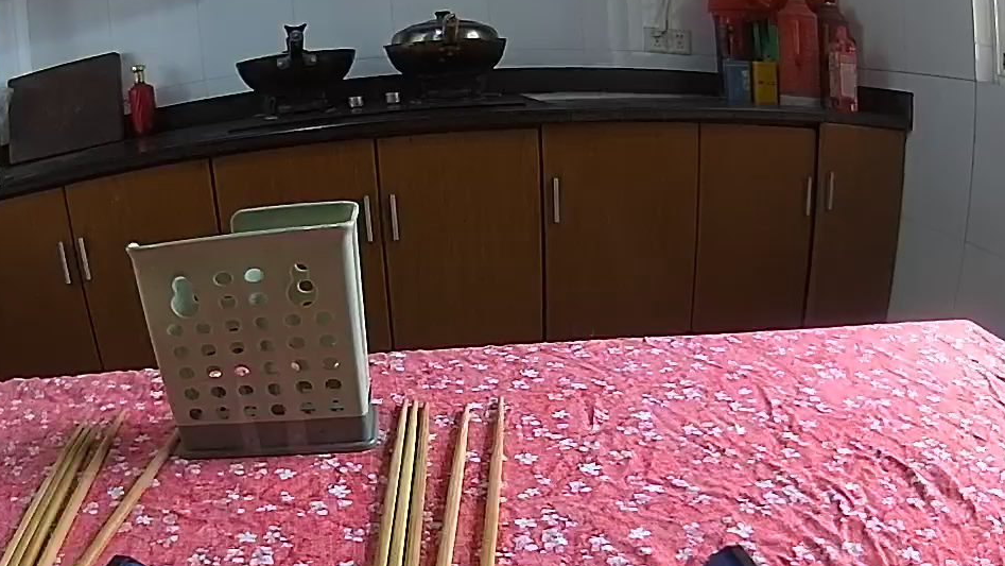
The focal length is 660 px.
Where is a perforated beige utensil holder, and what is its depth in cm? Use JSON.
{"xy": [256, 315], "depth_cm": 36.2}
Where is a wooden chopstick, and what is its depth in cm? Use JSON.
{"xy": [456, 474], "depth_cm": 36.0}
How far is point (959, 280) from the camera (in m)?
1.365
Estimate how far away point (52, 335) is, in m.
1.489
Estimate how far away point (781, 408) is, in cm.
41.5
